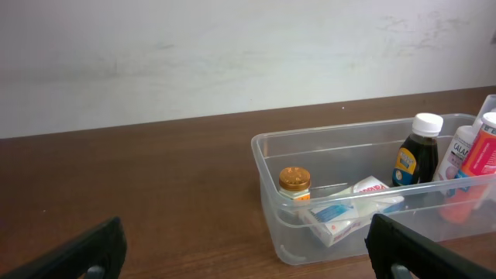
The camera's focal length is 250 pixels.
### Is the white cap at <428, 121> sitting left or right of the fingertips? Reply in plain English.
The answer is right.

### Is the dark bottle at <415, 166> sitting left or right of the fingertips? Reply in plain English.
The answer is right.

### Is the white bottle at <460, 144> sitting left or right of the fingertips? Reply in plain English.
The answer is right.

### I need the approach-axis distance from the fingertips to the white bottle at <460, 144>. Measure in metres. Reply in plain English.
About 0.214 m, forward only.

